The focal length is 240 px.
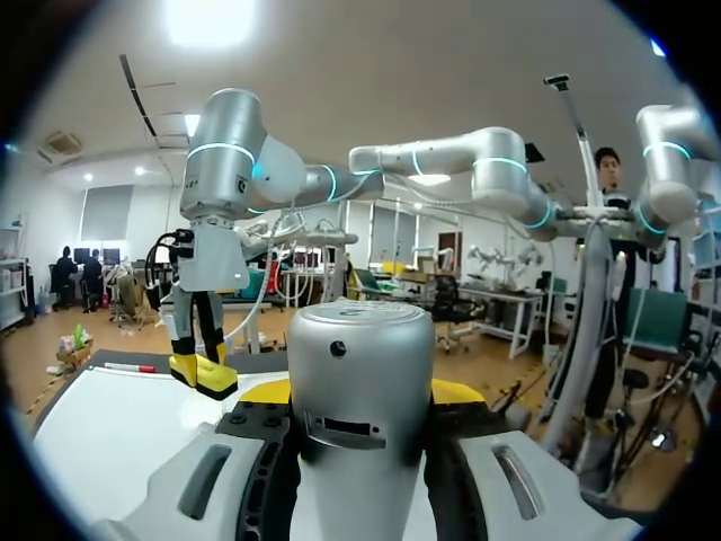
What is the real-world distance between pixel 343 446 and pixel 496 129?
1.825 feet

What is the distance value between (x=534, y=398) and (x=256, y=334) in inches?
84.73

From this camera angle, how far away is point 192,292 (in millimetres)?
234

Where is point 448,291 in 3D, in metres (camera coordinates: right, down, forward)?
(1.105, 0.167, 3.058)

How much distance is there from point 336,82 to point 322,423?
247.5 cm

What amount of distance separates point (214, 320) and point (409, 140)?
10.284 ft

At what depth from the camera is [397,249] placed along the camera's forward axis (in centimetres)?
492.2

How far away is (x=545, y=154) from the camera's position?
6.995ft

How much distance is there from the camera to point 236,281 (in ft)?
0.794

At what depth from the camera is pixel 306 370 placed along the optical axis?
6.8 cm

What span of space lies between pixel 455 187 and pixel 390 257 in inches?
78.75

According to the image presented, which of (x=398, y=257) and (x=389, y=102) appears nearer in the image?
(x=389, y=102)

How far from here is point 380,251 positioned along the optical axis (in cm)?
500.5

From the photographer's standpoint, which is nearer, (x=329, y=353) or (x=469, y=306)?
(x=329, y=353)

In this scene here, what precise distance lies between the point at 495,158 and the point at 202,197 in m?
0.500

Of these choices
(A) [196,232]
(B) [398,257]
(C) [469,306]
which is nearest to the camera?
(A) [196,232]

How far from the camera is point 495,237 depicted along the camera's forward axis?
4.211 meters

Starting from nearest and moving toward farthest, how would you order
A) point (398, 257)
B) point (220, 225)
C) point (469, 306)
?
point (220, 225) → point (469, 306) → point (398, 257)

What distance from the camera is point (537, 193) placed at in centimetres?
45.3

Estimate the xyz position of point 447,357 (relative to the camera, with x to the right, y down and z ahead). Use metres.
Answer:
(0.915, 0.886, 2.468)

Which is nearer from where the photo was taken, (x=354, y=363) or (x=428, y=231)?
(x=354, y=363)

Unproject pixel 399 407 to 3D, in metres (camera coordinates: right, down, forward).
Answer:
(0.010, 0.040, 0.066)

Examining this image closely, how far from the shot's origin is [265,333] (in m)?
2.781
